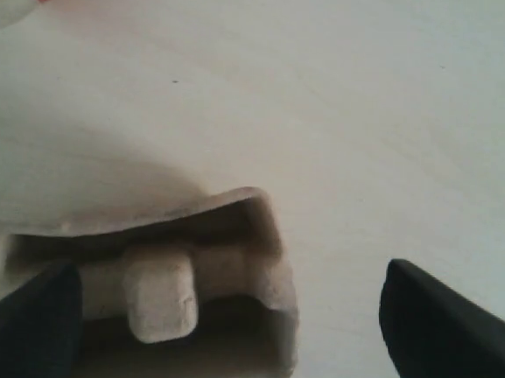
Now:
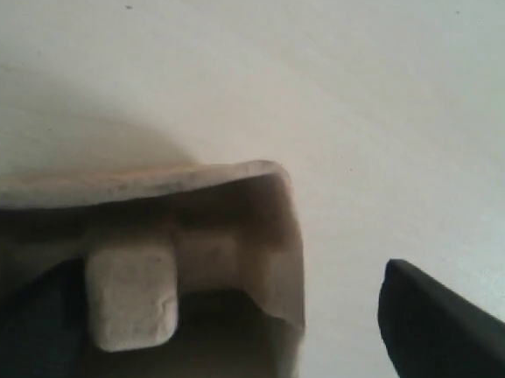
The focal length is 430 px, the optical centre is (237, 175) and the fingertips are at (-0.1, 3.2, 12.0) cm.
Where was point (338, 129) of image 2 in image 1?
[342, 165]
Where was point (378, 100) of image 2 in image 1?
[377, 140]
